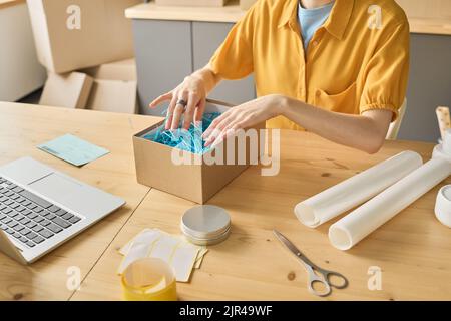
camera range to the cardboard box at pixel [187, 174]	1.57 meters
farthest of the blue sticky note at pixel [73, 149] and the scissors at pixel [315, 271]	The blue sticky note
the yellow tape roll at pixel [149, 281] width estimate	0.10 meters
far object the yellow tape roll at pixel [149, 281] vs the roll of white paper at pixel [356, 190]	The roll of white paper
